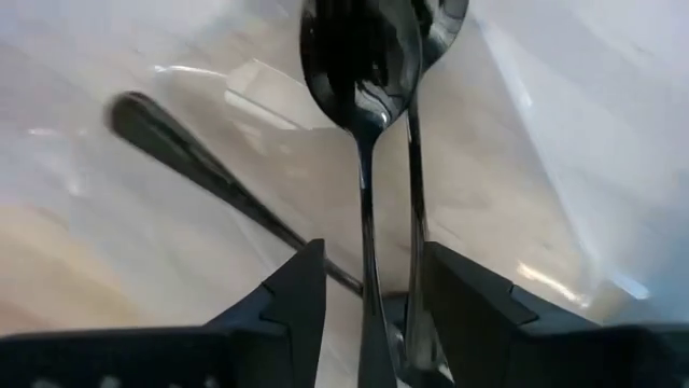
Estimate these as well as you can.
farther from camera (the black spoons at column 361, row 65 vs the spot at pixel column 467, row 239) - The spot at pixel column 467, row 239.
